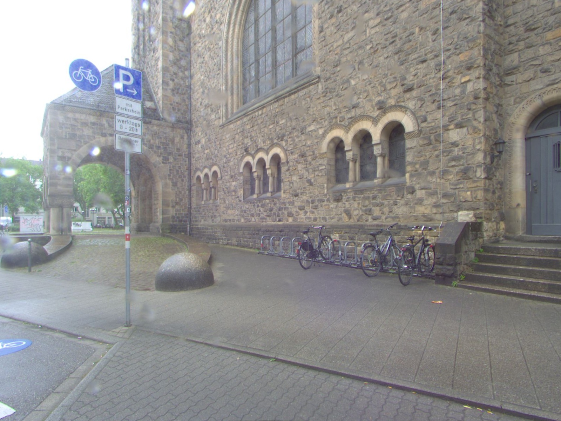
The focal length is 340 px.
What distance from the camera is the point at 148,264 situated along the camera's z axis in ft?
34.9

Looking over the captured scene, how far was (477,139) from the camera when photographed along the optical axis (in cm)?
765

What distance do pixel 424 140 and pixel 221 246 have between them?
1034 centimetres

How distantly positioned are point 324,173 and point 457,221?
14.7 ft

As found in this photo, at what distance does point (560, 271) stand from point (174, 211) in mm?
17504

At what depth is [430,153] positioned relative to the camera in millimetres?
8483

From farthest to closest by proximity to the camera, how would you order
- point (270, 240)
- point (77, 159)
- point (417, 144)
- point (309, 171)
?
point (77, 159)
point (270, 240)
point (309, 171)
point (417, 144)

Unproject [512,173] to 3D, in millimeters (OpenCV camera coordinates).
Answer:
(5267, -813, 8057)

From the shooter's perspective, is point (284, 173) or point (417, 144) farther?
point (284, 173)

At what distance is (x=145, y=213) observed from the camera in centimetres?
2333

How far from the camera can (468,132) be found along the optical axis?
25.7 feet

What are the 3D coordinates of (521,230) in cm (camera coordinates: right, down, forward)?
(538, 43, 789)

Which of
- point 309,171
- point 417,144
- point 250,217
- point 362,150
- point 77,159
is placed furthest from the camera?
point 77,159

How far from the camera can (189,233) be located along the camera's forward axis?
1996cm

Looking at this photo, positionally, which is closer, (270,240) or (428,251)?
(428,251)

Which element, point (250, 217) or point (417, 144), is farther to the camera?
point (250, 217)

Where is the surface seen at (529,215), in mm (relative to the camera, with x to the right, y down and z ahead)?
(5643, 119, 8044)

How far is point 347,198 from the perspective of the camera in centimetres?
1053

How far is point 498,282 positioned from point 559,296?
92cm

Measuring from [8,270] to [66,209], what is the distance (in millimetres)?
7211

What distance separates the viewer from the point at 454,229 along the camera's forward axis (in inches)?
278

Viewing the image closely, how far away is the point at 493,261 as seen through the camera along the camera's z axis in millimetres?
6950

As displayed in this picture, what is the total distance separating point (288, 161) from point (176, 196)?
9496mm
